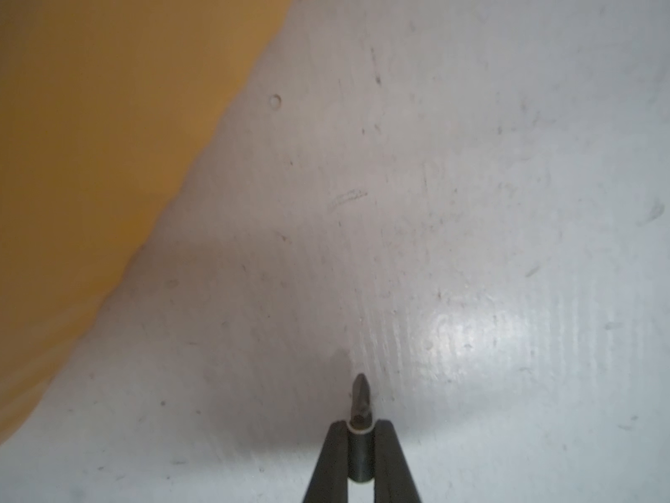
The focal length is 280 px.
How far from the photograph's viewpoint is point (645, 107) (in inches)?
3.26

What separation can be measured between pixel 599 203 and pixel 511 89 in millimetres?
43

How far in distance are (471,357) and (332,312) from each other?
0.163ft

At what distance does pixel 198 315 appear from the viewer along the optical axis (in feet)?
0.305

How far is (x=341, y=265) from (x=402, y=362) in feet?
0.125

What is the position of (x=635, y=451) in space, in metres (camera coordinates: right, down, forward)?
(0.112, 0.070, 0.101)

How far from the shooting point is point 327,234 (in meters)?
0.089

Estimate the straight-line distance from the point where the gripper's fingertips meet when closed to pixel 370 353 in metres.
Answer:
0.024

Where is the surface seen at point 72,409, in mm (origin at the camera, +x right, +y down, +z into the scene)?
(-92, 52, 97)

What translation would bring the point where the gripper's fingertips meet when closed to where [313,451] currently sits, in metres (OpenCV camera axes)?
(-0.009, 0.015, 0.008)

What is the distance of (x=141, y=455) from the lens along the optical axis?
0.101m

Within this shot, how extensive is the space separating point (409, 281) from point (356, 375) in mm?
36

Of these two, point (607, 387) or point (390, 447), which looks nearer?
point (390, 447)

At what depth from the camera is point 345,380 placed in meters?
0.097

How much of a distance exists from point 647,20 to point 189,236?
0.472 ft

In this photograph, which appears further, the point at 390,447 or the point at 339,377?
the point at 339,377

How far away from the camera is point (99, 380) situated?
0.096m

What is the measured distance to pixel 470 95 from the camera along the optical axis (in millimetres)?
82

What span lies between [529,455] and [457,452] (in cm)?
2.7

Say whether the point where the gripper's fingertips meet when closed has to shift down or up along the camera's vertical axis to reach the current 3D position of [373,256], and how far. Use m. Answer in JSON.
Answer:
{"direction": "up", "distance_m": 0.052}

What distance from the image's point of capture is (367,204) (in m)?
0.087

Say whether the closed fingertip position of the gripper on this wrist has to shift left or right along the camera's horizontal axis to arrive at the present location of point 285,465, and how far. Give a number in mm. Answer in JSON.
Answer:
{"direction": "left", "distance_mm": 19}

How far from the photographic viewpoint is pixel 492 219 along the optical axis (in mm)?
88

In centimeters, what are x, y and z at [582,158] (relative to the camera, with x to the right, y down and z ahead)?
(7.4, -2.6, 8.5)

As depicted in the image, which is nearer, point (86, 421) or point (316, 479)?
point (316, 479)
